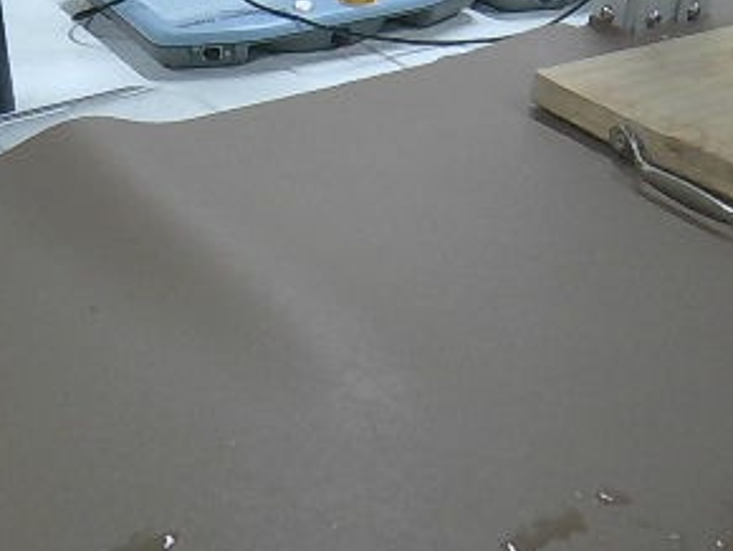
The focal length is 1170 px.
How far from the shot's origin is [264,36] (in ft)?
2.972

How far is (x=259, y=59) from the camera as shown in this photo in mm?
921

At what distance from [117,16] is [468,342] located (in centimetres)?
62.0

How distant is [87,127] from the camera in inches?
21.58

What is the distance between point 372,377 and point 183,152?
0.188 m

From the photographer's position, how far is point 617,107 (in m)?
0.557

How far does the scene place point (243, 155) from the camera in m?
0.534

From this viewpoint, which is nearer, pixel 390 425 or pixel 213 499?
pixel 213 499

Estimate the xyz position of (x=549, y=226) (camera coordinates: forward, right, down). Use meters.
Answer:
(0.490, 0.075, -0.020)

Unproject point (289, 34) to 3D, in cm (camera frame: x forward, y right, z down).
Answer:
(91.5, -5.9, -18.3)

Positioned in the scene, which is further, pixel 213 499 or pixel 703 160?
pixel 703 160

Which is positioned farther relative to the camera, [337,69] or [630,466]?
[337,69]

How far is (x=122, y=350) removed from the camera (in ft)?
1.308

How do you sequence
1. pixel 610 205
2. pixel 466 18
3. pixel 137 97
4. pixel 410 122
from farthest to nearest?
1. pixel 466 18
2. pixel 137 97
3. pixel 410 122
4. pixel 610 205

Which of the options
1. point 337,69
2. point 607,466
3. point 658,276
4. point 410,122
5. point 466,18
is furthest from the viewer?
point 466,18

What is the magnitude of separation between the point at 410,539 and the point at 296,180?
22.5cm

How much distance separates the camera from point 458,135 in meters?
0.562

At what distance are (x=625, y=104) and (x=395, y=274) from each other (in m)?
0.172

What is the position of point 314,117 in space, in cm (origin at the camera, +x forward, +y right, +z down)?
(57.3, -2.5, -7.5)

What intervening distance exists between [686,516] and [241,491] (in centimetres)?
12.9

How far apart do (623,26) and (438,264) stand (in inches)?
11.10

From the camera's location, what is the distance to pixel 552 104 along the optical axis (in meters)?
0.583

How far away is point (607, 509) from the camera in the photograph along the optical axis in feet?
1.121
